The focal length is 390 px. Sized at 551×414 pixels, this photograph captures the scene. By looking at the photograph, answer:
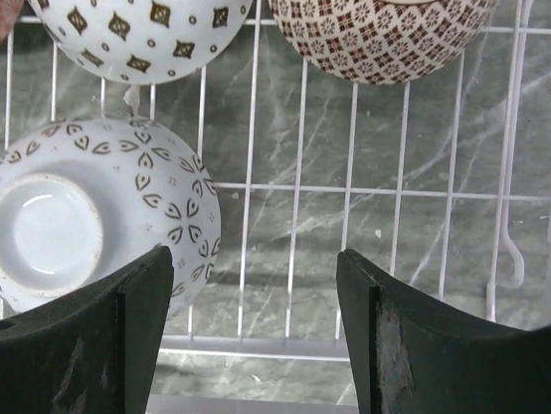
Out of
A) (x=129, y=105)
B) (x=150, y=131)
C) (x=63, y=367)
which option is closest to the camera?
(x=63, y=367)

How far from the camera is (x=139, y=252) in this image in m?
0.156

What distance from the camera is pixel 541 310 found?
24.7 centimetres

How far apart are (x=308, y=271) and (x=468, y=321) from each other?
17.3cm

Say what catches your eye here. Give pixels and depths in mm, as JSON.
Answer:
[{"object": "tan bowl", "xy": [381, 23], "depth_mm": 158}, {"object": "leaf-patterned bowl", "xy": [73, 217], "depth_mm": 149}, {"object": "diamond-patterned bowl", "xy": [142, 18], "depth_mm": 162}]

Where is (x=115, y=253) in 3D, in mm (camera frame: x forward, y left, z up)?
(152, 63, -18)

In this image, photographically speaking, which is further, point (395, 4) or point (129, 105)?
point (129, 105)

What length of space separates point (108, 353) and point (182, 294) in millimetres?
92

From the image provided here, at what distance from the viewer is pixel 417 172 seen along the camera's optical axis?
0.803 ft

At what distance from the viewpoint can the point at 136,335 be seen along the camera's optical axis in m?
0.105

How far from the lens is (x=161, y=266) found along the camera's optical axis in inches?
5.17

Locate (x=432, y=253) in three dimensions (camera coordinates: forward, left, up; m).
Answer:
(0.247, -0.099, -0.029)

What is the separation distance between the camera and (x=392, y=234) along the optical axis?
0.247 meters

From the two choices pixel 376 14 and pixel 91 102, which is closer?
pixel 376 14

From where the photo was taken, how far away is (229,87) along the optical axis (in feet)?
0.801

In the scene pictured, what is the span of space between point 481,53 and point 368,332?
0.212m

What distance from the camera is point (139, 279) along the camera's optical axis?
10.9 centimetres

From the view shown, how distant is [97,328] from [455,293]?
228 mm
